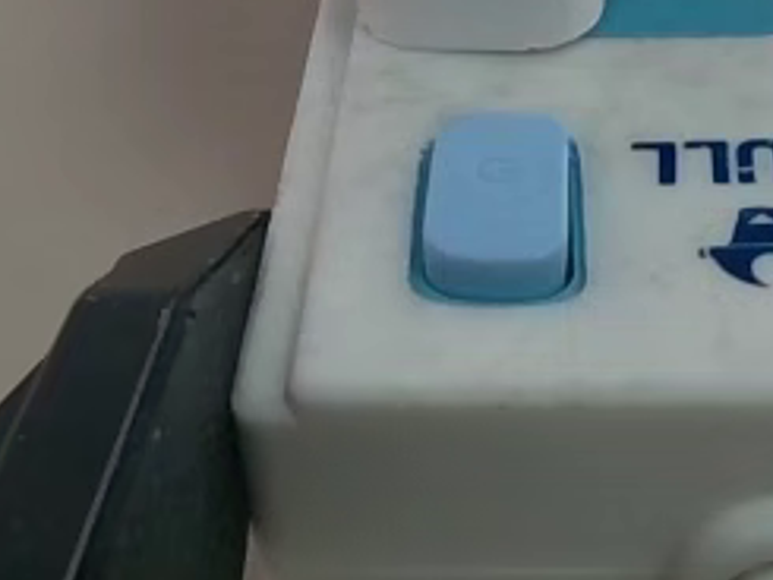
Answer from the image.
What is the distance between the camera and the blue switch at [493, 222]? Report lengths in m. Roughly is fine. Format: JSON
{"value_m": 0.09}

